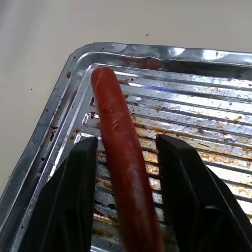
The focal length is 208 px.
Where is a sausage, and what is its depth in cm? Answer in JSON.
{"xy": [118, 142], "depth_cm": 9.3}
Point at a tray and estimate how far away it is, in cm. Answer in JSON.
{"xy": [37, 163], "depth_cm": 11.0}
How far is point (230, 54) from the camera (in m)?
0.117
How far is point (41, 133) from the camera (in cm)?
11.5
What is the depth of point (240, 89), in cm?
11.7
